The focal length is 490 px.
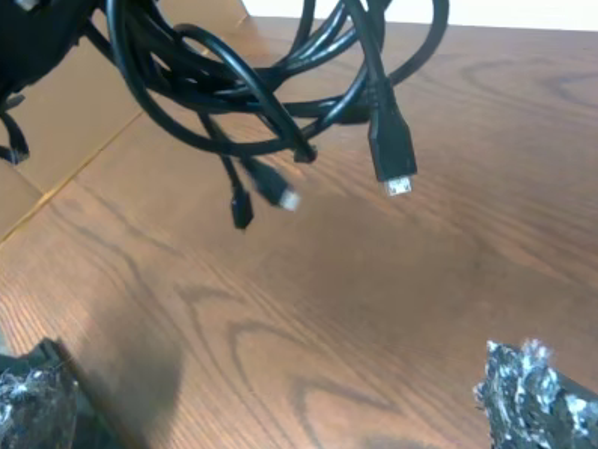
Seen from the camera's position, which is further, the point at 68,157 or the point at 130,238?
the point at 68,157

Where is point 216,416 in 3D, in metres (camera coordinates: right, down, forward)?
(-0.087, 0.200, 0.503)

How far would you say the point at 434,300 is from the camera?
0.490 meters

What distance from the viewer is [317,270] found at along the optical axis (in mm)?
571

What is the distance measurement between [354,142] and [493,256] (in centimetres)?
26.6

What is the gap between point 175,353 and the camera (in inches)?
22.70

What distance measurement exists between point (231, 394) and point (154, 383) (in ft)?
0.358

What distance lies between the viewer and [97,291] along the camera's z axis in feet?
2.326

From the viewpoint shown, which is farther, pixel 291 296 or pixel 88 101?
pixel 88 101

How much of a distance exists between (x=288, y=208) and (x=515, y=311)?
30.9 cm

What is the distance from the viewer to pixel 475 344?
448mm

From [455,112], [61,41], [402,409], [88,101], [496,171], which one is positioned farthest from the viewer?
[88,101]

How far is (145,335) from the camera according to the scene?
61.4cm

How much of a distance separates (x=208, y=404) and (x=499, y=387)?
475mm

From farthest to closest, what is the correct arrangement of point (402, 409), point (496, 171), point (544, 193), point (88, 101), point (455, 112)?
point (88, 101) > point (455, 112) > point (496, 171) > point (544, 193) > point (402, 409)

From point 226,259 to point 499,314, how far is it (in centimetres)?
33.5

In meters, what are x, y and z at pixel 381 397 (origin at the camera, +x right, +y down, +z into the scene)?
(0.075, 0.157, 0.450)

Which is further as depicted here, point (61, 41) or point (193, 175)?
point (193, 175)

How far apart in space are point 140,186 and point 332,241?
41.8 centimetres

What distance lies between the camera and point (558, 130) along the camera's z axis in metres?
0.563

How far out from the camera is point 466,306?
474mm

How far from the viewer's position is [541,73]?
62.9 centimetres

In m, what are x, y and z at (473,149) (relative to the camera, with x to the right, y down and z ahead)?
(0.205, -0.088, 0.593)
